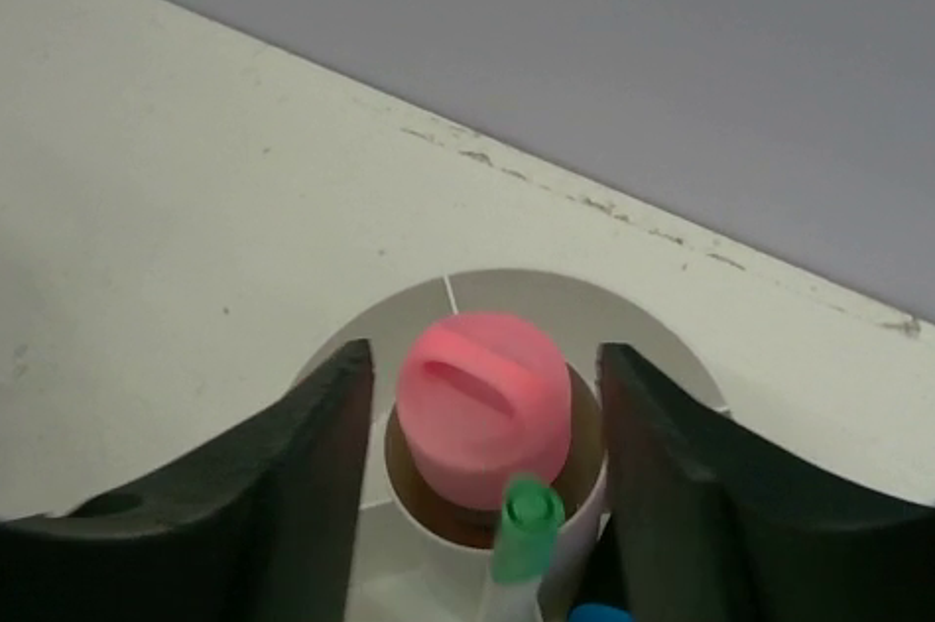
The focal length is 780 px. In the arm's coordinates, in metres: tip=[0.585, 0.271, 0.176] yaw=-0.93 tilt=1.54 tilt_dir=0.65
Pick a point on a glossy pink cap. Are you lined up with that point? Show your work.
Glossy pink cap: at (483, 392)
Going straight down, the gripper lands at: (491, 427)
Offset right in the picture ~ -0.001 m
Offset up in the picture ~ 0.007 m
Picture right, in the arm's axes = (cos(yaw), sin(yaw)) = (cos(-0.93), sin(-0.93)) = (0.598, -0.802)
Picture up, in the arm's axes = (-sin(yaw), cos(yaw)) = (0.802, 0.598)
Move = offset right * picture right + offset up * picture up = -0.001 * (0.598, -0.802) + 0.007 * (0.802, 0.598) = (0.005, 0.005) m
Goal = tip + move = (0.585, 0.271) + (0.005, 0.005) = (0.590, 0.276) m
Length of the move = sqrt(0.005**2 + 0.005**2) = 0.007 m
Lined up (within 0.02 m)? 0.007 < 0.02, so yes
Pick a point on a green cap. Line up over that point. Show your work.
Green cap: at (532, 516)
Going straight down, the gripper lands at: (491, 427)
Offset right in the picture ~ 0.009 m
Offset up in the picture ~ -0.020 m
Picture right, in the arm's axes = (cos(yaw), sin(yaw)) = (cos(-0.93), sin(-0.93)) = (0.598, -0.802)
Picture up, in the arm's axes = (-sin(yaw), cos(yaw)) = (0.802, 0.598)
Move = offset right * picture right + offset up * picture up = 0.009 * (0.598, -0.802) + (-0.020) * (0.802, 0.598) = (-0.011, -0.019) m
Goal = tip + move = (0.585, 0.271) + (-0.011, -0.019) = (0.574, 0.252) m
Length of the move = sqrt((-0.011)**2 + (-0.019)**2) = 0.022 m
Lined up to begin with (within 0.02 m)? 0.022 >= 0.02, so no
